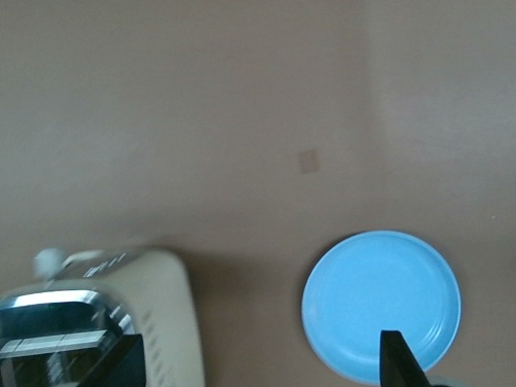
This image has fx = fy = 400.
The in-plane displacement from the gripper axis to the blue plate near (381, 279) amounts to 13 cm right and 8 cm down.
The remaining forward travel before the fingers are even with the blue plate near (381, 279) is 34 cm.
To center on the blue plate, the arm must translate right.
